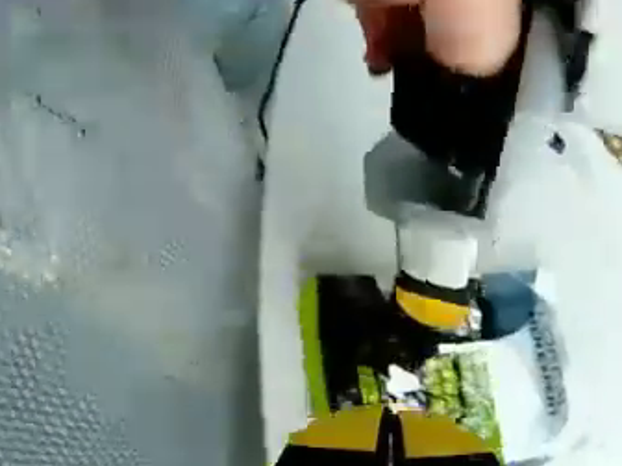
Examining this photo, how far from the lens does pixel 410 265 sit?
4.25 inches

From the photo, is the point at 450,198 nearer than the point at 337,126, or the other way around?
the point at 450,198

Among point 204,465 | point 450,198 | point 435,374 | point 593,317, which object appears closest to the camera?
point 450,198

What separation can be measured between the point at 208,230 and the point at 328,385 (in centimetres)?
9.5

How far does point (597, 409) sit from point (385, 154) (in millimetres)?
222

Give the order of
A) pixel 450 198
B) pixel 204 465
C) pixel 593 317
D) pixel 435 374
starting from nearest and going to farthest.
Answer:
pixel 450 198, pixel 204 465, pixel 435 374, pixel 593 317

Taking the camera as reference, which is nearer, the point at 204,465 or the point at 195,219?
the point at 204,465

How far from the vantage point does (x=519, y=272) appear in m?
0.216

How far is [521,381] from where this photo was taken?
0.181 m

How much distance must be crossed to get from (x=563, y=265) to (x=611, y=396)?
3.98 inches

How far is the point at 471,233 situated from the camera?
0.083m

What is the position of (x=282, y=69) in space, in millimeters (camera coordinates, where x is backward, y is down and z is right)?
(-251, -111, -23)

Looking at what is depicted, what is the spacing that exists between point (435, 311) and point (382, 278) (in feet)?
0.226

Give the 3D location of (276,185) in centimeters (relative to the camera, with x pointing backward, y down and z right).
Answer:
(-21.3, -2.5, -1.9)

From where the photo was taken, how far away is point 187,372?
164 millimetres

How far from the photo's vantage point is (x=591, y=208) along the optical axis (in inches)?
10.16

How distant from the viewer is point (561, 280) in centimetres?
22.1

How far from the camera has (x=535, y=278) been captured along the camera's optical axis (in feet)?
0.705

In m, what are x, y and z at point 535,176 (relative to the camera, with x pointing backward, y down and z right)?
(-0.257, -0.043, 0.167)

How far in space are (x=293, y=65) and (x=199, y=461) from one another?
24.2 cm

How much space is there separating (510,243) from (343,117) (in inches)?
5.29

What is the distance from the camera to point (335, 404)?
0.168 meters

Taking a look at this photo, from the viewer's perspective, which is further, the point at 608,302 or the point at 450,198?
the point at 608,302
